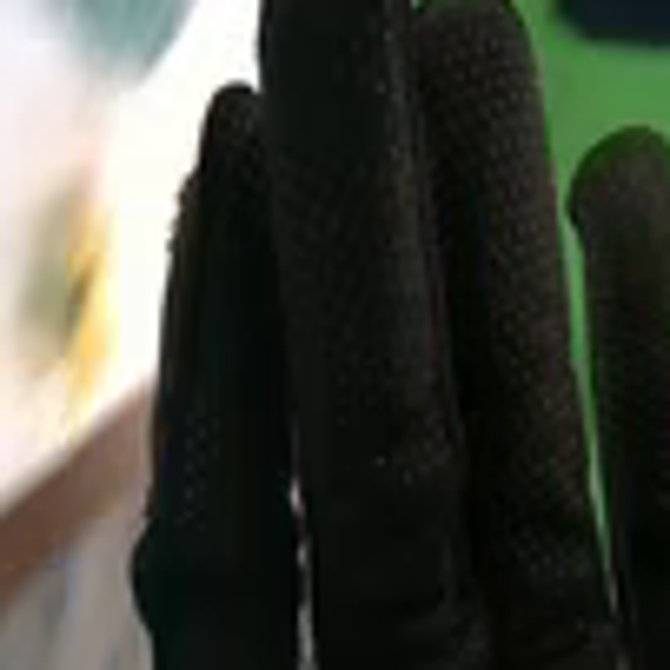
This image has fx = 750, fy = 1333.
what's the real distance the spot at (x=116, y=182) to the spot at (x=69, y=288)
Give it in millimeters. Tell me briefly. Looks like 27mm.
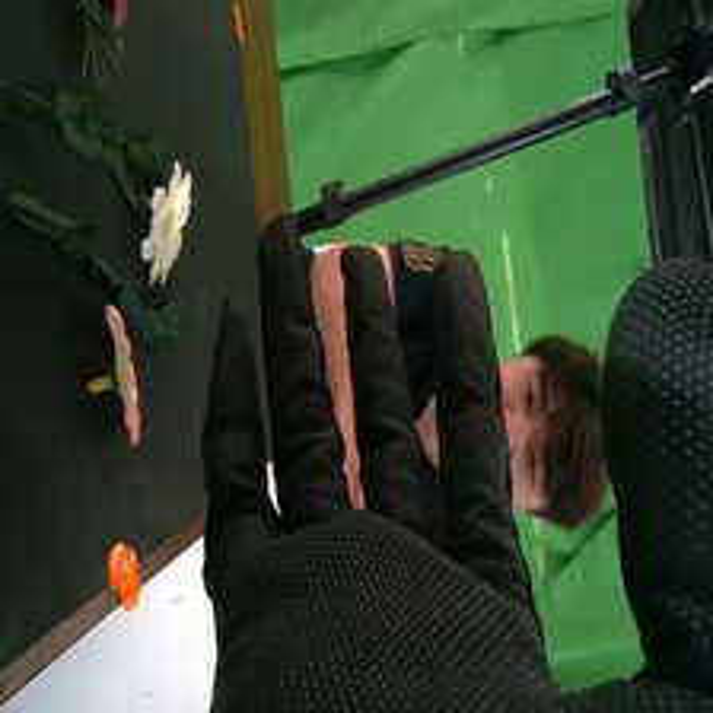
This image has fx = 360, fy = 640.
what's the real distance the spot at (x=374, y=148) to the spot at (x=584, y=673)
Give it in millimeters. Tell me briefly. Looks like 1353mm.
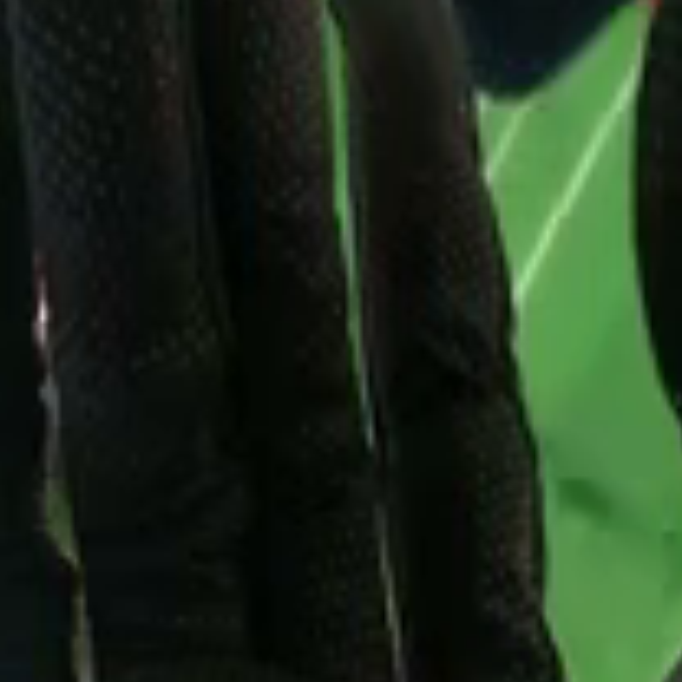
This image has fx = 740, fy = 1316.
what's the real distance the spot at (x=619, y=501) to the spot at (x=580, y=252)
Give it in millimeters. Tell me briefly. Looks like 287mm.
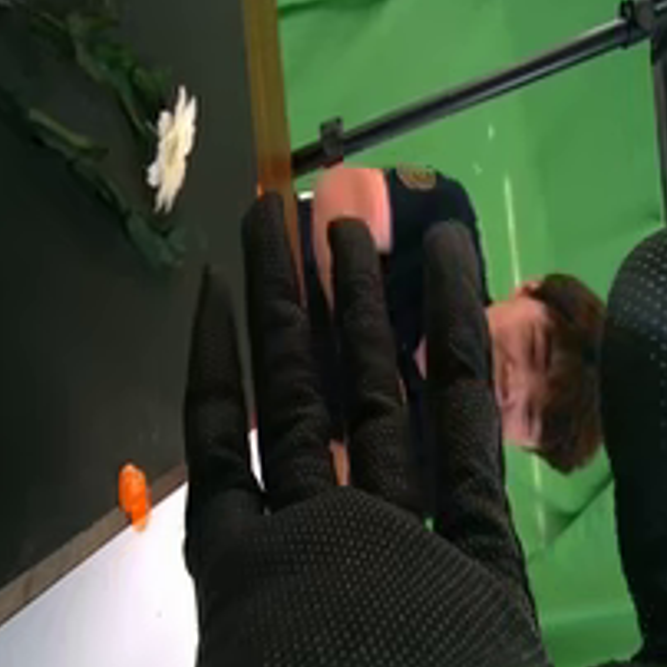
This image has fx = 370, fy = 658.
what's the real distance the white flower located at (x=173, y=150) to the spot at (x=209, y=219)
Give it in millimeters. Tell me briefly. Looks like 68mm.
